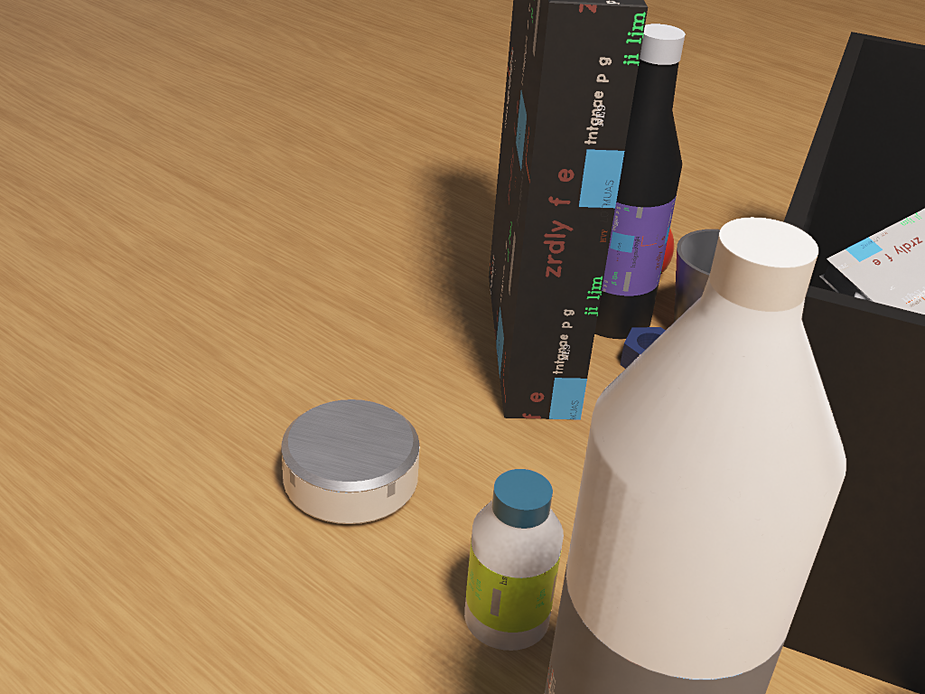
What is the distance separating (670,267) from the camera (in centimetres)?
91.6

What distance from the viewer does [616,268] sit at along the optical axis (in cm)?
78.9

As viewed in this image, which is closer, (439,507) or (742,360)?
(742,360)

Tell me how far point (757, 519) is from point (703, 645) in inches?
2.41

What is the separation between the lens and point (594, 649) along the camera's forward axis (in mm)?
401

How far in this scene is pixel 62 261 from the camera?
866mm

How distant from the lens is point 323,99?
3.793ft

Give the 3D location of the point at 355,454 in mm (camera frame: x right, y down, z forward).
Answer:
(-65, 65, 648)

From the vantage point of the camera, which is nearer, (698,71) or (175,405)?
(175,405)

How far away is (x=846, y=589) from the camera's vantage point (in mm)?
555

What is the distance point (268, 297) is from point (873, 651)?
1.649 ft

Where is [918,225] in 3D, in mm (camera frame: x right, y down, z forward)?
(286, -76, 672)

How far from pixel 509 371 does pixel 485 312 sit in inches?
5.38

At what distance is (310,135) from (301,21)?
13.17 inches

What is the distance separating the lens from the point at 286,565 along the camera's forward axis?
620 mm

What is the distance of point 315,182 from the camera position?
100.1 centimetres

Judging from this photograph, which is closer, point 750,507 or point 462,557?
point 750,507

